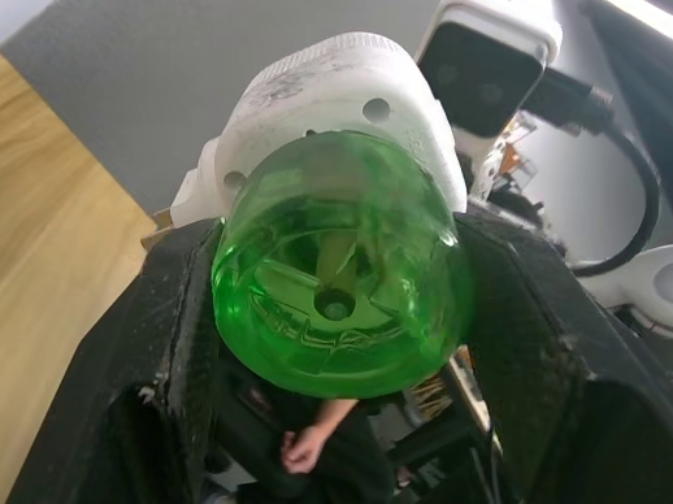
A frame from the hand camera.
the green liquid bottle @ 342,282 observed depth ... 8.1 centimeters
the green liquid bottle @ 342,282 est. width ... 4.0 centimeters
